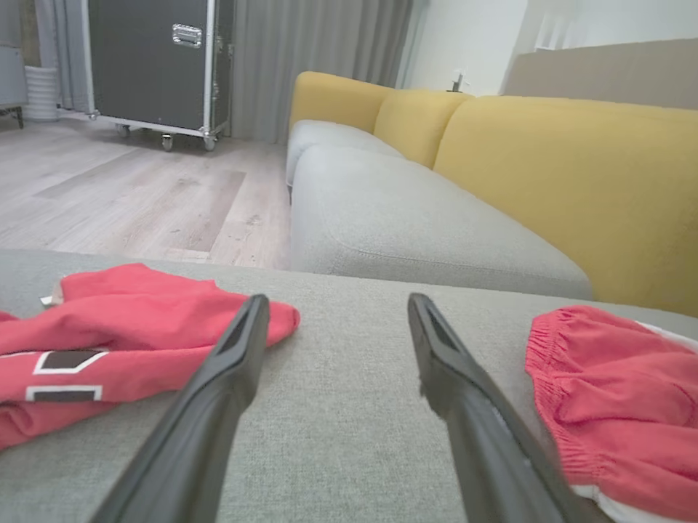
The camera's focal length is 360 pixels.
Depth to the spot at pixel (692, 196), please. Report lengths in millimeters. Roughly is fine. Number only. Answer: 619
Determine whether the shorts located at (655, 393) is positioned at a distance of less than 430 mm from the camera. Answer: Yes.
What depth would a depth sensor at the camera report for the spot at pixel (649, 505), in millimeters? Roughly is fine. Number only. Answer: 163
